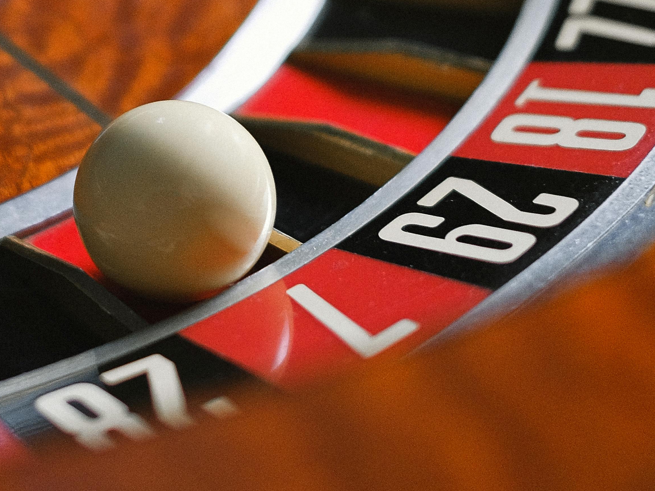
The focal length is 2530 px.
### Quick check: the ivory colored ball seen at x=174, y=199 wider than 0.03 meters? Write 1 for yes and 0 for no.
0

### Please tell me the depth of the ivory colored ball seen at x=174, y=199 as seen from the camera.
Close to 22.4 centimeters.

